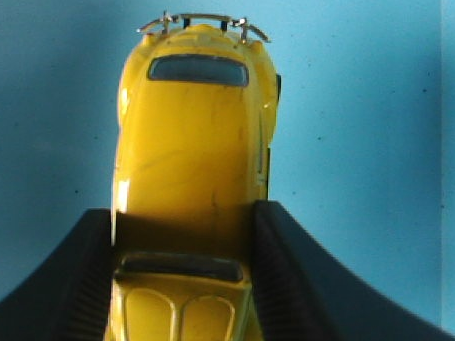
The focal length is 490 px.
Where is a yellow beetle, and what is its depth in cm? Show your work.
Location: (198, 96)
Edges: (113, 191), (258, 199)
Size in the image = √((258 − 113)² + (199 − 191)²) = 145 px
Physical size ≈ 3.2 cm
Depth = focal length × physical size ÷ size in the image = 490 × 3.2 ÷ 145 = 10.8 cm
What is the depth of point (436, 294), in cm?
18.2
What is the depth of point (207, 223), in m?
0.104
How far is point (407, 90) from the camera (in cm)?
19.3
